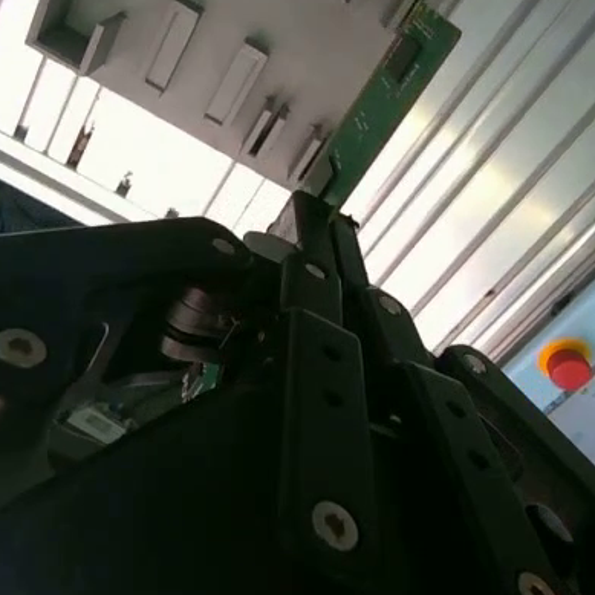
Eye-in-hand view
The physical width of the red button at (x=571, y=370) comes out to 0.028 metres.
